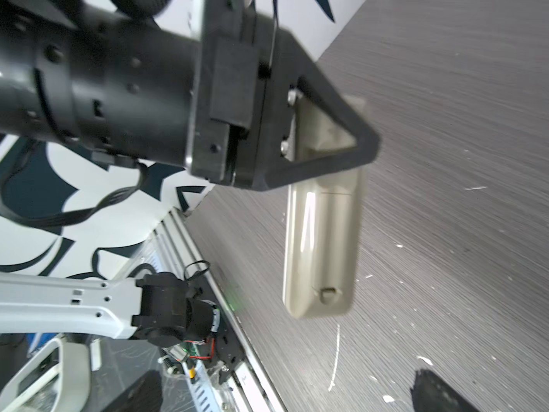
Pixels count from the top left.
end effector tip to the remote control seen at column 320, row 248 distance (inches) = 3.1
